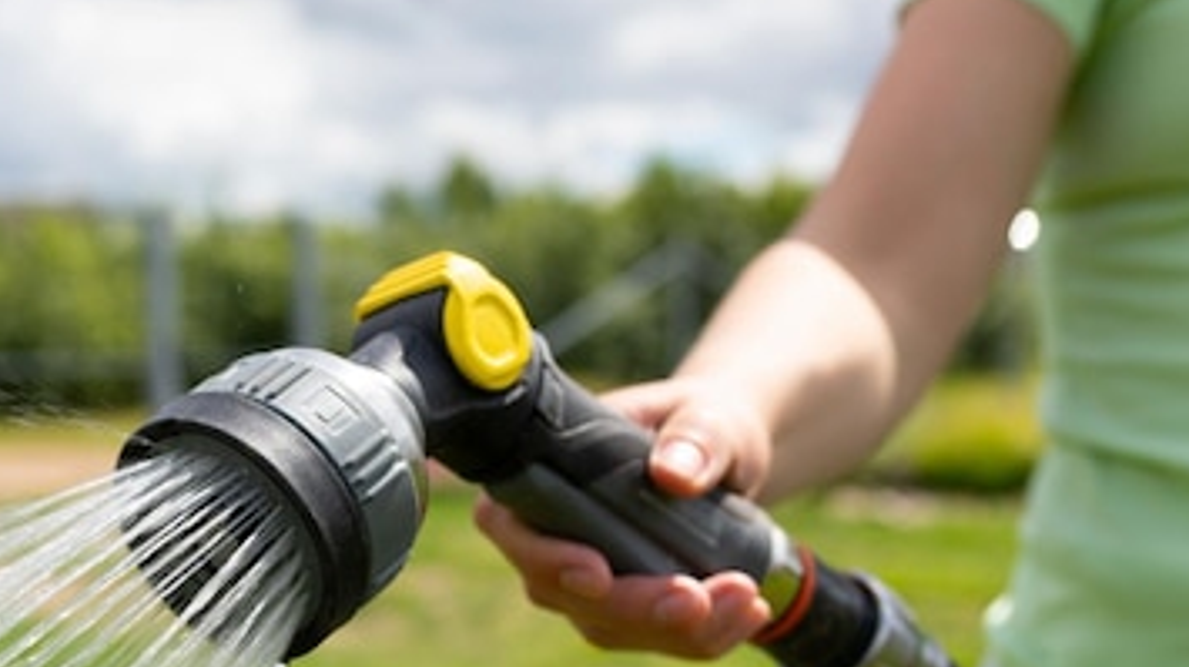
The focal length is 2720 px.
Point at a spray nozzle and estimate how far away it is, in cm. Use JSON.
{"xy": [504, 444], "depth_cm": 69.7}
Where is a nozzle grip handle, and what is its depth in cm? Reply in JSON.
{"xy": [681, 527], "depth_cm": 73.0}
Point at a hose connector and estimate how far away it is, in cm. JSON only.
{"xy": [889, 665], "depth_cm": 80.7}
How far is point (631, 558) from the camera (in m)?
0.725
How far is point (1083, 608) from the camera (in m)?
0.844
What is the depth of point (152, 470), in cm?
64.2
